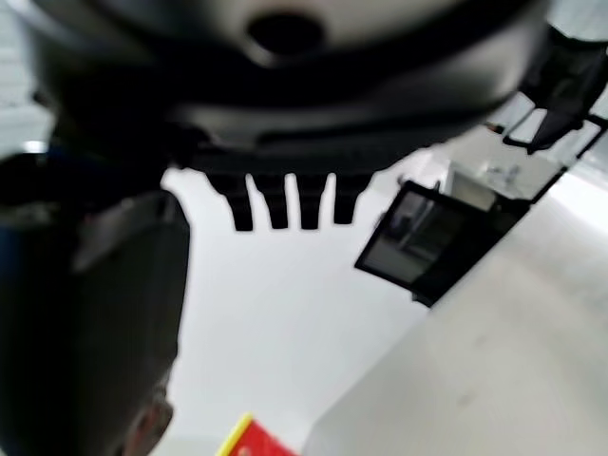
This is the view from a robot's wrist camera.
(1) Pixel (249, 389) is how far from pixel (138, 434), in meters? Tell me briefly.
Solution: Around 0.803 m, point to point.
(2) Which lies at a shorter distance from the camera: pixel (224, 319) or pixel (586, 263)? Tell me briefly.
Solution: The nearer one is pixel (586, 263).
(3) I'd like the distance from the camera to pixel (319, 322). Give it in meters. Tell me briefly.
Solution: Estimated at 0.983 m.
